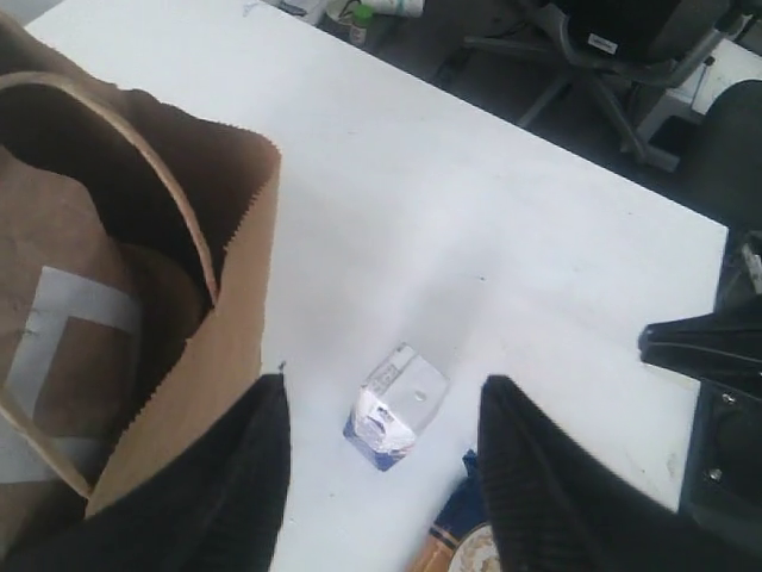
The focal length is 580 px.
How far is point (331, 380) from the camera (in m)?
0.466
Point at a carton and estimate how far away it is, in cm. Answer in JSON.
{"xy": [399, 409], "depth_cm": 35.9}
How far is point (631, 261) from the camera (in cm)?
58.3
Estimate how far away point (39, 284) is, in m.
0.182
